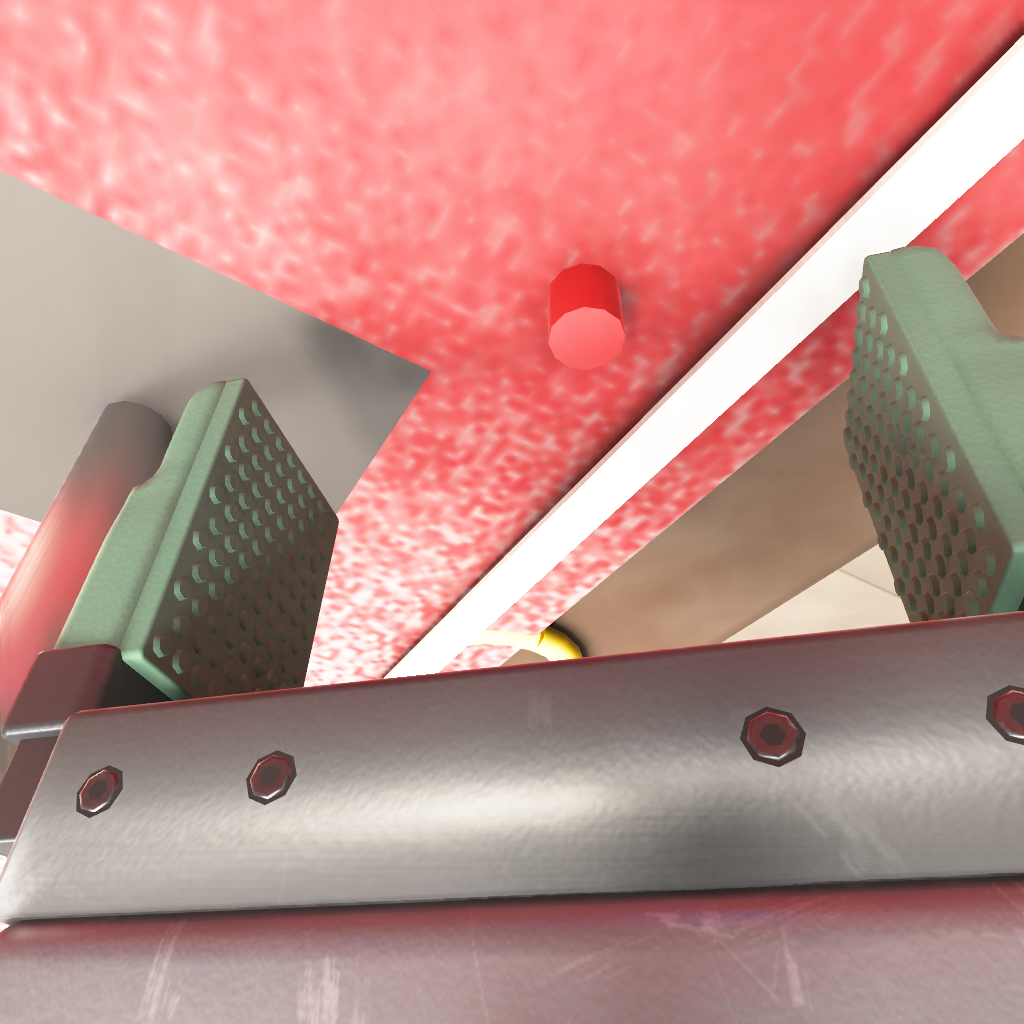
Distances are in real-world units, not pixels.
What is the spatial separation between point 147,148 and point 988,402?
13.2 centimetres

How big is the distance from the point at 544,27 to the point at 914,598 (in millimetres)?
99

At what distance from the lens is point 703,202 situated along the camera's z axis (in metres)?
0.135

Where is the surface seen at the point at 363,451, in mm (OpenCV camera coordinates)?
(-36, -14, 184)

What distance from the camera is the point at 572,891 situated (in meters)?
0.057

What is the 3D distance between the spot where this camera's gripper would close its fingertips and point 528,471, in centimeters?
5.9

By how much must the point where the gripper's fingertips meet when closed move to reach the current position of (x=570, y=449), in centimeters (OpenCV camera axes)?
(0.7, 0.2, 5.2)

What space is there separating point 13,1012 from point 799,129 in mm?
148

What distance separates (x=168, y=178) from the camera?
0.134m

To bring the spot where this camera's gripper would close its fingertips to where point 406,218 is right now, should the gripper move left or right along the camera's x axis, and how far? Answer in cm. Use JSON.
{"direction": "left", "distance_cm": 2.6}

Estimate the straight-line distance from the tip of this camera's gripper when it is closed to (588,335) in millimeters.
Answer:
19

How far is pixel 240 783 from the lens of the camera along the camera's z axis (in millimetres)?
69

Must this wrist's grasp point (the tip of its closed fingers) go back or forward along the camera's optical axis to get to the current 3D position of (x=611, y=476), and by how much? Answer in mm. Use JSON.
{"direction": "forward", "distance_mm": 47}

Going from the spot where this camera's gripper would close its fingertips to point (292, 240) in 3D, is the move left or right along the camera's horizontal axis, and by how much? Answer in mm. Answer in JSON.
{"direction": "left", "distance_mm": 48}

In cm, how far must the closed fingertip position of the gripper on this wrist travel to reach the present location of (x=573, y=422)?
4.6

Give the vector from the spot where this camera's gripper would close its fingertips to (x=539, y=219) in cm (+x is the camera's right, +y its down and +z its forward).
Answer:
(-0.2, -3.5, 0.8)

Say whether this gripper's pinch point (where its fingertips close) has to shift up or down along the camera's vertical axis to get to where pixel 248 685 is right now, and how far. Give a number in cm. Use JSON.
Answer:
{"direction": "down", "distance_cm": 4.2}

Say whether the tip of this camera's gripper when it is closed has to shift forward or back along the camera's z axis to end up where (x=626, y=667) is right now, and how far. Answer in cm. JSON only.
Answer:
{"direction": "back", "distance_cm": 6.3}

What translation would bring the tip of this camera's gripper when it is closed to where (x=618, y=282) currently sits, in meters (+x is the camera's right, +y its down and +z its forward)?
(0.013, -0.027, 0.018)

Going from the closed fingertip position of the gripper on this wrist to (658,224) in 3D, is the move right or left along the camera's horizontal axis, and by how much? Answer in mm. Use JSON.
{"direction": "right", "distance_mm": 19}
